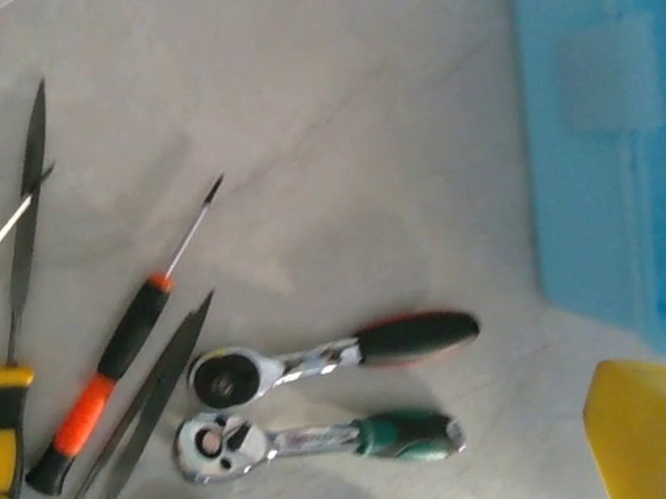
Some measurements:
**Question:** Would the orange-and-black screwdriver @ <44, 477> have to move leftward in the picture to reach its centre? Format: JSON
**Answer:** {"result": "no"}

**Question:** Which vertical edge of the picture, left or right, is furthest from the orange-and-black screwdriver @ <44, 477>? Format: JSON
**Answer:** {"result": "right"}

